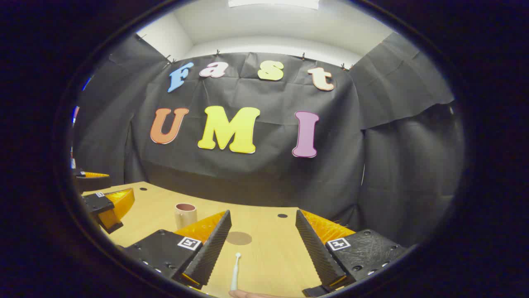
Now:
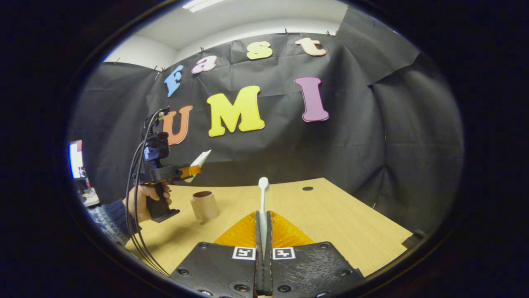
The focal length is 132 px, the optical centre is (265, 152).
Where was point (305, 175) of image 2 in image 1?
[282, 203]
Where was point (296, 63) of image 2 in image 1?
[302, 94]
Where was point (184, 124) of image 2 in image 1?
[175, 126]
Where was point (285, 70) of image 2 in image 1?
[289, 98]
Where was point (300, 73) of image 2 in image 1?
[302, 105]
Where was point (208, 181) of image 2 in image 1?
[186, 189]
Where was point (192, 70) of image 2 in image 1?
[201, 72]
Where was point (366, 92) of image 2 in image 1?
[357, 136]
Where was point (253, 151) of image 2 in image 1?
[237, 172]
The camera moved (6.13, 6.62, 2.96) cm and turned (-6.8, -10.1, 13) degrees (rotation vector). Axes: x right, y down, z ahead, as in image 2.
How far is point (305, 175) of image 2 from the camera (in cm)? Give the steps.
Same point in image 1: (282, 203)
Lens distortion: too large to triangulate
Depth by eye ≈ 71.8 cm
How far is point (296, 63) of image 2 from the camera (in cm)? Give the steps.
Same point in image 1: (302, 94)
Lens distortion: too large to triangulate
Depth by eye ≈ 65.7 cm
